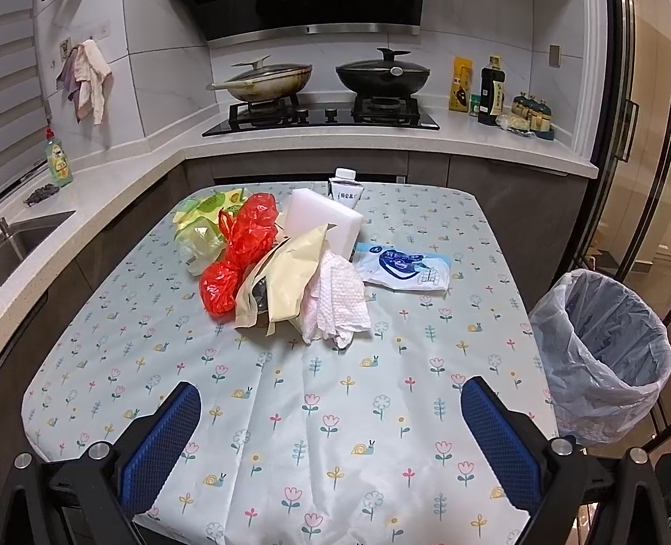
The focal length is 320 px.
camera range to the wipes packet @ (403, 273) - 16.4 inches
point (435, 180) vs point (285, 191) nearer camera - point (285, 191)
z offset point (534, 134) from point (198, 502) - 28.5 inches
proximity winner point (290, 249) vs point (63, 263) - point (290, 249)
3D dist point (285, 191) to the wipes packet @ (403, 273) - 15.2 inches
